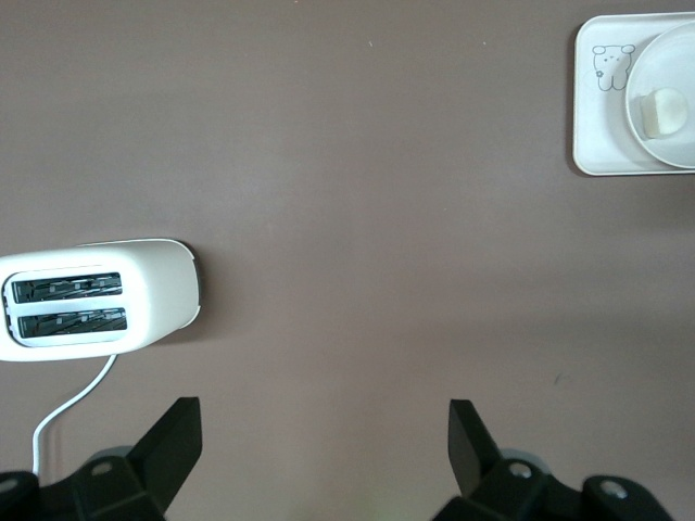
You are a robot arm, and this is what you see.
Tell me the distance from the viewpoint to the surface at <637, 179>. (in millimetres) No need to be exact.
616 mm or so.

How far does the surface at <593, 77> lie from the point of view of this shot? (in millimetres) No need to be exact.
I'd say 603 mm.

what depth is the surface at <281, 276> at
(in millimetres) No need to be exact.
It's roughly 630 mm from the lens.

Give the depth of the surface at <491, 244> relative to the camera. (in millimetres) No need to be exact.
Roughly 625 mm from the viewpoint.

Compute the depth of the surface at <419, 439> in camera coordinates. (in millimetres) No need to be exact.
Around 651 mm.

